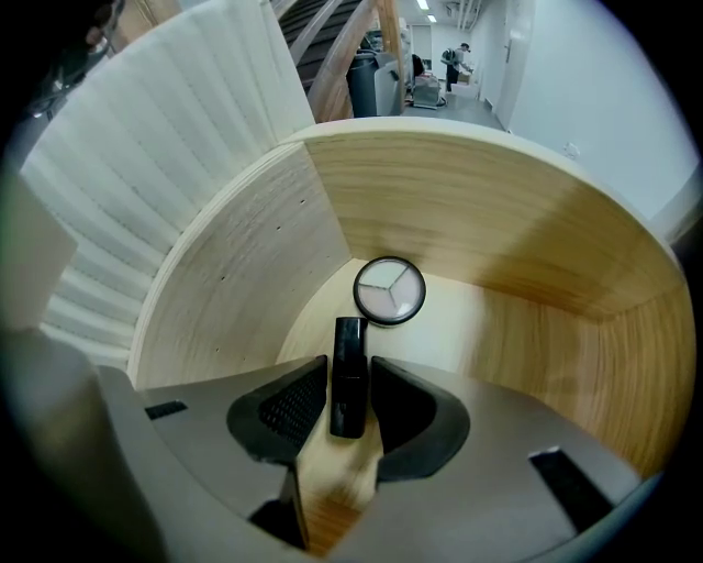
<question>Which is the more faraway one, the surface at (484, 167) or the surface at (316, 352)?</question>
<answer>the surface at (316, 352)</answer>
<question>Where in the image do you see the black tube, and how far from the camera (in inches)?</question>
<answer>(348, 379), 4 in</answer>
<question>Would you say the surface at (238, 224) sits under 6 in away from the camera? Answer yes or no.</question>
<answer>yes</answer>
